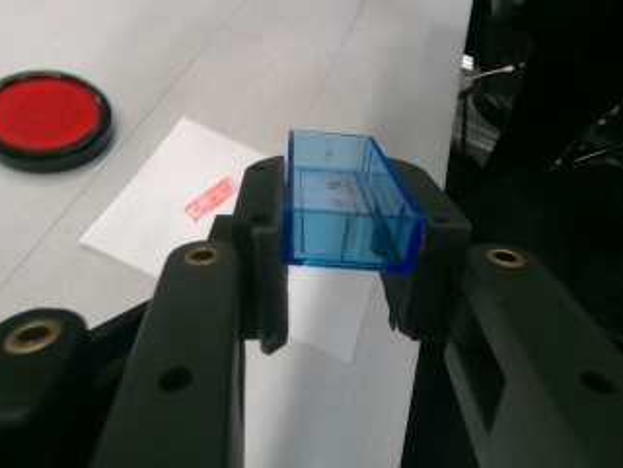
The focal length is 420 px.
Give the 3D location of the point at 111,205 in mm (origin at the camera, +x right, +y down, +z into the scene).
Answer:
(-108, -15, 225)

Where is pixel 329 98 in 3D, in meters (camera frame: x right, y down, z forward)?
(0.014, -0.102, 0.318)

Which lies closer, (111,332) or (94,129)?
(111,332)

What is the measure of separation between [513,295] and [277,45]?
1.038 ft

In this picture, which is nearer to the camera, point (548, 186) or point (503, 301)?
point (503, 301)

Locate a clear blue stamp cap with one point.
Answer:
(347, 199)

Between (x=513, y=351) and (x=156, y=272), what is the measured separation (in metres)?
0.186

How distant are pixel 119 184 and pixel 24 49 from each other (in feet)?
0.409

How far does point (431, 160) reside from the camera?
31.3 centimetres

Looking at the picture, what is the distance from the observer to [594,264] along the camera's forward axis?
29.7cm

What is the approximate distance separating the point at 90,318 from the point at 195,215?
0.249 ft

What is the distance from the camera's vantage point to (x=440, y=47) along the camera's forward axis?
1.308 ft

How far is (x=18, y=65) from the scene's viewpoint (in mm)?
259

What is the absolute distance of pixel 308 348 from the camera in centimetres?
21.3

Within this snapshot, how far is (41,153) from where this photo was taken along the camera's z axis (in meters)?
0.217

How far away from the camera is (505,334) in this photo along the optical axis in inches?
2.49

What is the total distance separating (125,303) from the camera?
0.200 m

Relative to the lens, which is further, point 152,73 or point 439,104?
point 439,104
